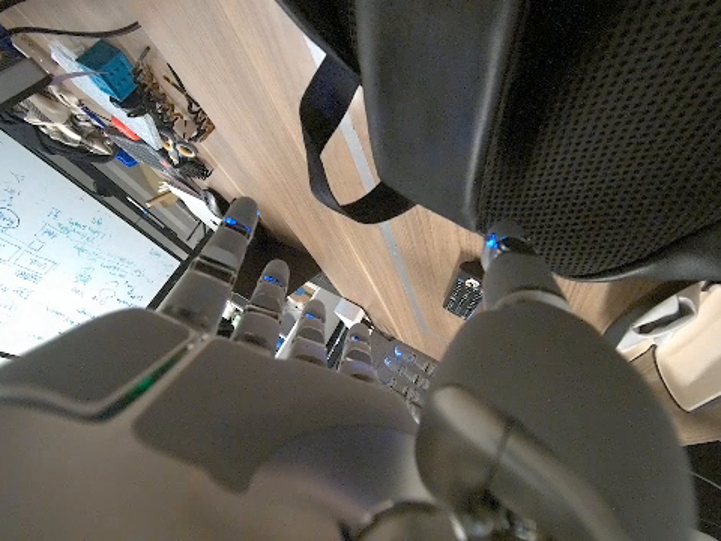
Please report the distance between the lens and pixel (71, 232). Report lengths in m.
Roughly 1.68 m.
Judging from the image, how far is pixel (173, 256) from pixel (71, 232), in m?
Roughly 0.52 m.
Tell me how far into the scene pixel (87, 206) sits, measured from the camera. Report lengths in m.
Roughly 1.70 m.
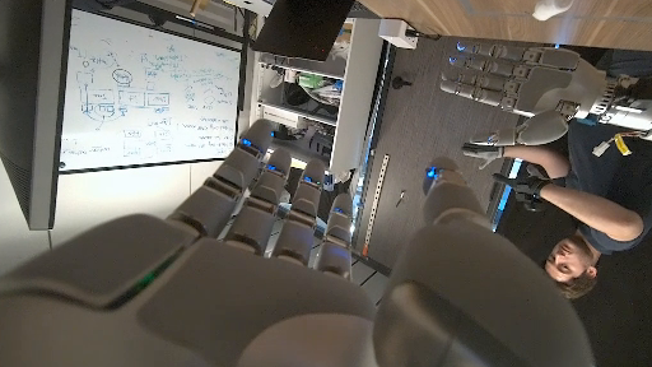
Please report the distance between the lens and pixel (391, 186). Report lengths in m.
Roughly 2.51 m.
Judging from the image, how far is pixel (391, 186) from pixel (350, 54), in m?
Roughly 1.09 m.
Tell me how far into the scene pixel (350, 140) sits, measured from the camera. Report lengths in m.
Roughly 2.39 m.
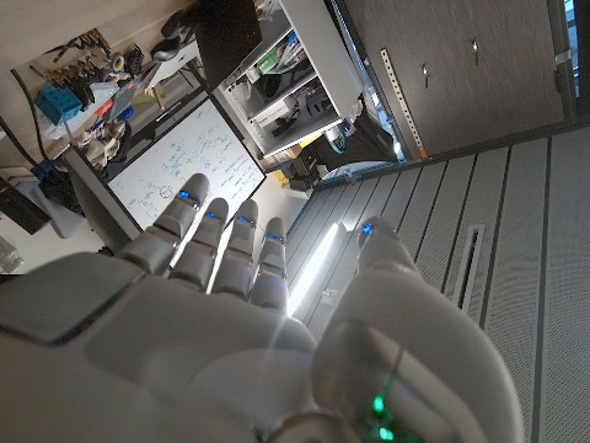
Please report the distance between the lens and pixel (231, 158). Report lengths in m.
Roughly 2.31 m.
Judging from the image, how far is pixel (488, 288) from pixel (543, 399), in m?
Roughly 0.50 m.
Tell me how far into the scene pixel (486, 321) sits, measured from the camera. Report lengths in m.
Roughly 1.38 m.
